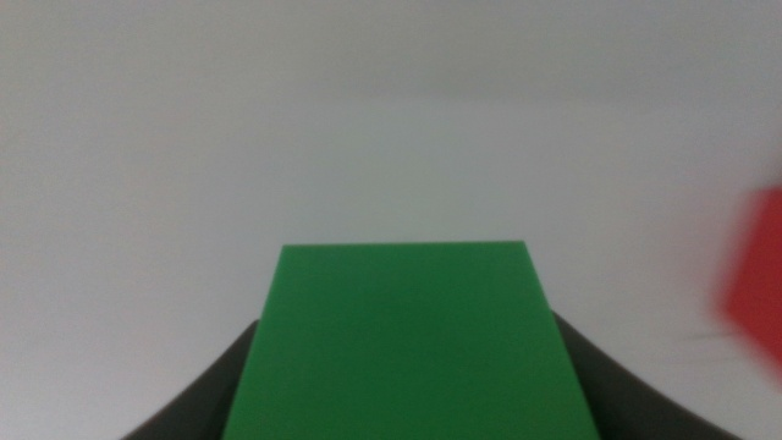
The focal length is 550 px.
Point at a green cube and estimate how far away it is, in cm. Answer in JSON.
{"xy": [416, 346], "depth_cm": 9.4}
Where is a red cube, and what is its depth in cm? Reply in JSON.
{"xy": [754, 287], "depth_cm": 19.2}
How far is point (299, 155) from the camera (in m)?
0.187
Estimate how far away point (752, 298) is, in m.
0.193
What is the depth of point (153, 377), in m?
0.213
